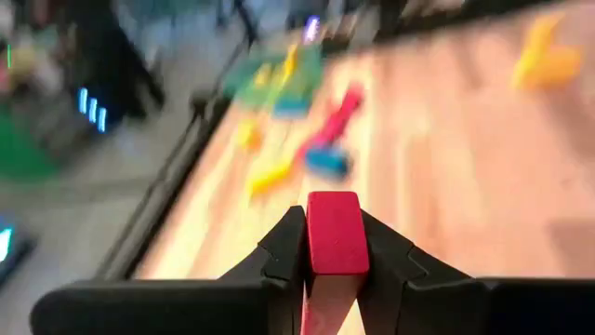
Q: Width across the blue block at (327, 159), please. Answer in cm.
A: About 4.0 cm, judging by the image.
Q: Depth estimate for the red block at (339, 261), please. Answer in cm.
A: The depth is 7.4 cm.
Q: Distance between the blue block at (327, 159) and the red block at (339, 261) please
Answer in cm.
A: I'd say 34.2 cm.
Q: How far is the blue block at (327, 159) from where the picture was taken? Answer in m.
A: That's 0.413 m.
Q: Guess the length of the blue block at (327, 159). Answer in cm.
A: I'd guess 6.1 cm.
